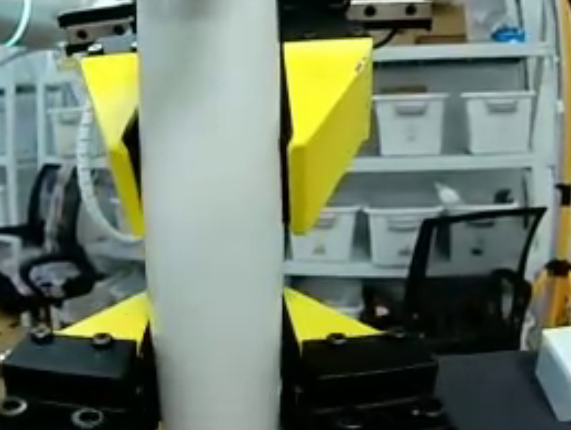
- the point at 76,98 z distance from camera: 94.2 in.
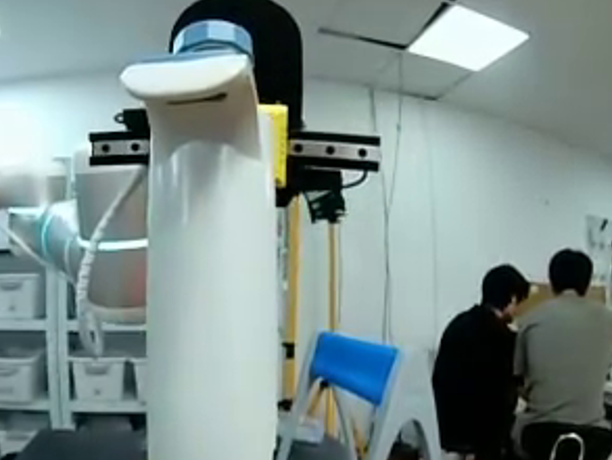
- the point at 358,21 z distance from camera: 94.6 in.
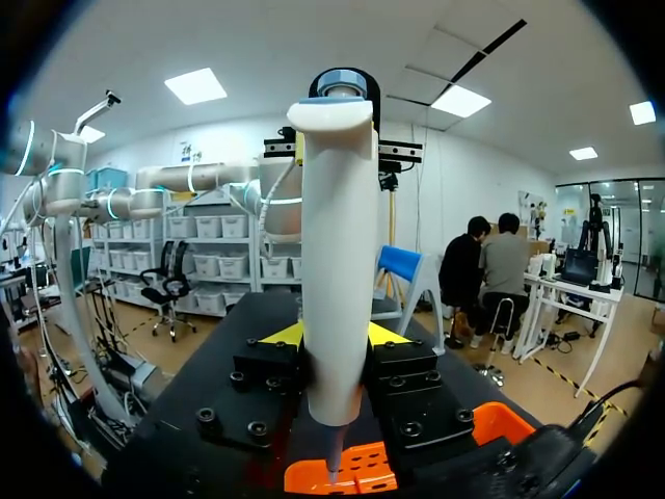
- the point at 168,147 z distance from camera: 92.7 in.
